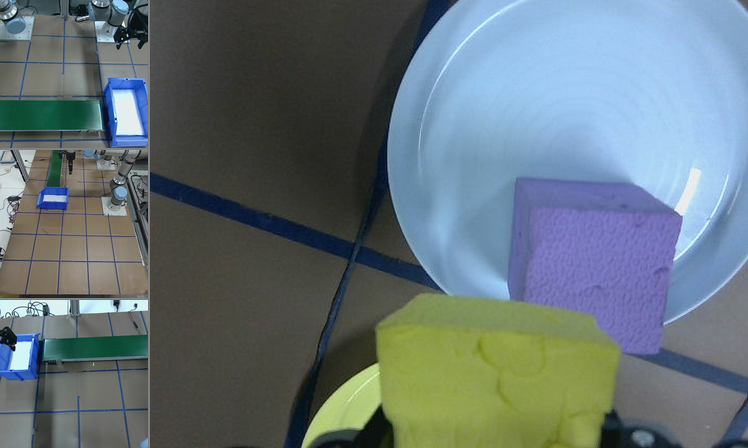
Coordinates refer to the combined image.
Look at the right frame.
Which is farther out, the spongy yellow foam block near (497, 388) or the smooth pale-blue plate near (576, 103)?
smooth pale-blue plate
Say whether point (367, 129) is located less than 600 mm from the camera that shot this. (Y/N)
Y
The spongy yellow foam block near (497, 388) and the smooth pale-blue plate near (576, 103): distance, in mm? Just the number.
159
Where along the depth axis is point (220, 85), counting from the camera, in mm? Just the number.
246
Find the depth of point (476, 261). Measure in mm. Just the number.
252
